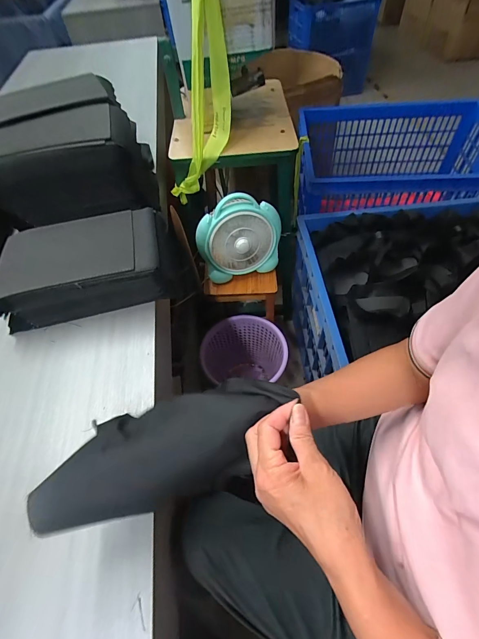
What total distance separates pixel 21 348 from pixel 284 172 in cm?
127.1

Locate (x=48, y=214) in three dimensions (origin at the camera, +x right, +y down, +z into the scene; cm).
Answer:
(-38.8, -21.5, 65.5)

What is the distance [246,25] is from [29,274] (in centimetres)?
67.9

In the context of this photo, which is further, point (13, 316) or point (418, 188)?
point (418, 188)

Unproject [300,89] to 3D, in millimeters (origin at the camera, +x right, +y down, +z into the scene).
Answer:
(275, -1037, 1449)

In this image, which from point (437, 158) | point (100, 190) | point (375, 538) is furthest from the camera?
point (437, 158)

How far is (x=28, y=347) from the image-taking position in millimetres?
527

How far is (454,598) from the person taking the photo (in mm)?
245

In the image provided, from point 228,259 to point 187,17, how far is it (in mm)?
545

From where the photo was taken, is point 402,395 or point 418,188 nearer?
point 402,395

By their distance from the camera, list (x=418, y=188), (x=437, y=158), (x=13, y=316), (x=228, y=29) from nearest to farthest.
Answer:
(x=13, y=316) → (x=228, y=29) → (x=418, y=188) → (x=437, y=158)

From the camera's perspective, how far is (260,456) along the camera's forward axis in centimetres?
27.9

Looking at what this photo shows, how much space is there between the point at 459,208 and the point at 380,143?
0.724 meters

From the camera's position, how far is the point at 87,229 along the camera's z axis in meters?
0.557

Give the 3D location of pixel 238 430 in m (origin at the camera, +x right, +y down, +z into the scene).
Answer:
(-0.001, 0.110, 0.321)

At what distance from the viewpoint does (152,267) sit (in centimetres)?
48.8

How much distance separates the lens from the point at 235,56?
74.7 cm

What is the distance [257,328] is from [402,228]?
53.7 centimetres

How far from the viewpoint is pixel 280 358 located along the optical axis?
42.88 inches

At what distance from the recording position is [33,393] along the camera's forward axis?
0.484 metres

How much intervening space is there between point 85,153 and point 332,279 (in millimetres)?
645

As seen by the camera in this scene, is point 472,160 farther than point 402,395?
Yes

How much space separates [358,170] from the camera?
1704 millimetres
